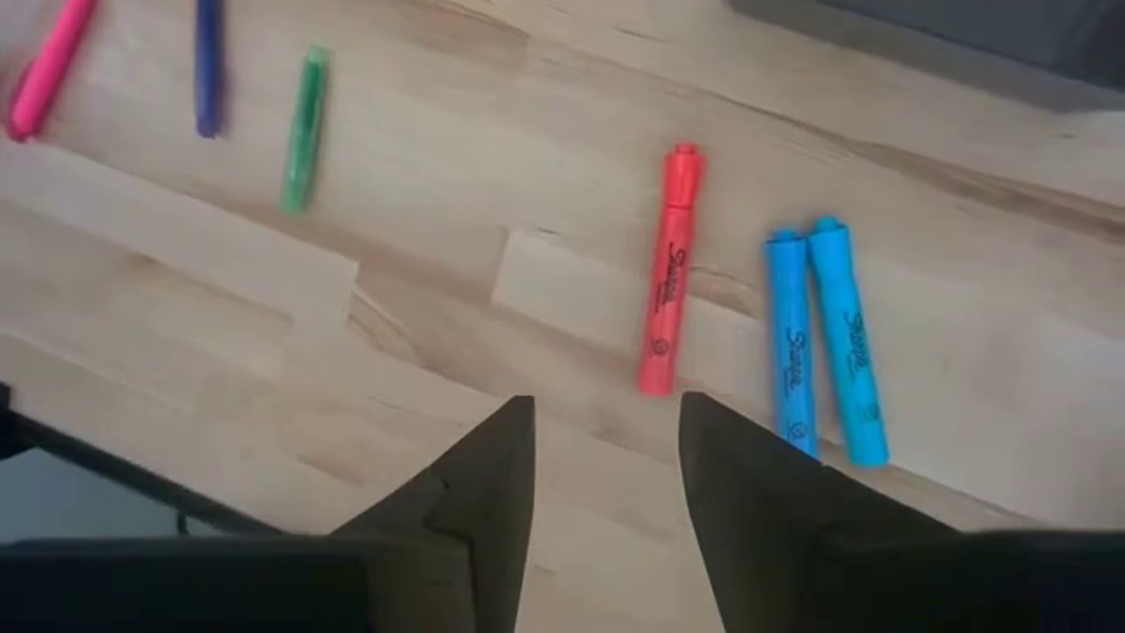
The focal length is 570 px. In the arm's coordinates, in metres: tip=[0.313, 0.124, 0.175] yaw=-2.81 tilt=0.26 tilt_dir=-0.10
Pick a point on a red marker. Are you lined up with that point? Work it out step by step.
Red marker: at (668, 264)
Where the gripper would land: (664, 272)
Error right in the image ≈ 0.002 m
Error up in the image ≈ 0.003 m
Image right, in the arm's axes = (cos(yaw), sin(yaw)) = (cos(-2.81), sin(-2.81)) = (-0.946, -0.326)
Image up, in the arm's axes = (-sin(yaw), cos(yaw)) = (0.326, -0.946)
Move = error right * image right + error up * image up = 0.002 * (-0.946, -0.326) + 0.003 * (0.326, -0.946) = (-0.001, -0.003) m
Goal = tip + move = (0.313, 0.124) + (-0.001, -0.003) = (0.312, 0.121) m
Distance to move = sqrt((-0.001)^2 + (-0.003)^2) = 0.003 m
Lined up (within 0.02 m)? 0.003 < 0.02, so yes
